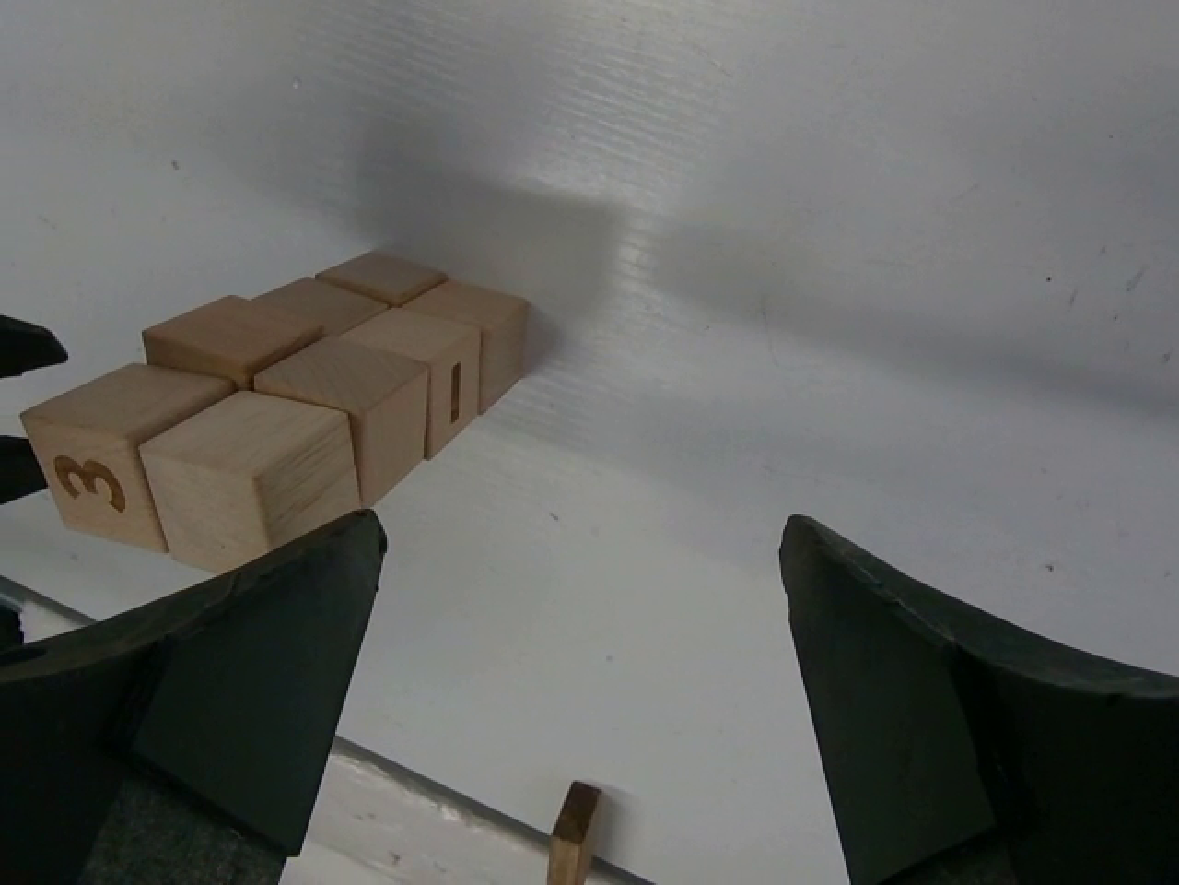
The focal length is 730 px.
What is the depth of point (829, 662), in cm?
11.6
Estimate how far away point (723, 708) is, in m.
0.29
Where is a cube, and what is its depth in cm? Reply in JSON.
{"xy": [501, 314], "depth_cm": 22.2}
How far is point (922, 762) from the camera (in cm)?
8.2
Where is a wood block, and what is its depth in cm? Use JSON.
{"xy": [87, 434], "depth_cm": 14.6}
